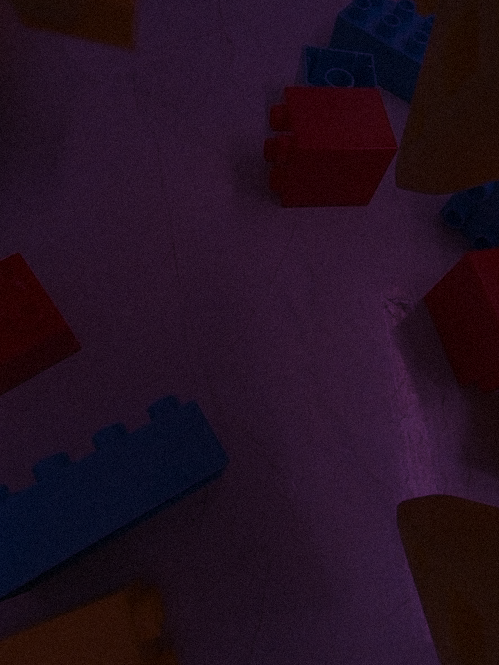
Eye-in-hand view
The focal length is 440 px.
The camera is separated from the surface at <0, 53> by 20.3 cm.
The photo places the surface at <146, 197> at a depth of 18.0 cm.
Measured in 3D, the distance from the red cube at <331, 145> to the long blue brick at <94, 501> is 13.8 cm.
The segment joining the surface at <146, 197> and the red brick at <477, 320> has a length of 13.2 cm.
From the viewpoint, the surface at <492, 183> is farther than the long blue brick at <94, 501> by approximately 6.4 cm.
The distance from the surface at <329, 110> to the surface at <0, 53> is 15.2 cm.
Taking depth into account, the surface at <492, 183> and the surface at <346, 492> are 12.7 cm apart.
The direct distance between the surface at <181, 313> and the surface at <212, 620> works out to 9.8 cm.
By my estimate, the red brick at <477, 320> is 14.7 cm from the camera.
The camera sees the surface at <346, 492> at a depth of 14.1 cm.
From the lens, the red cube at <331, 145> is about 15.9 cm away.
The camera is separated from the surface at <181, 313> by 16.0 cm.
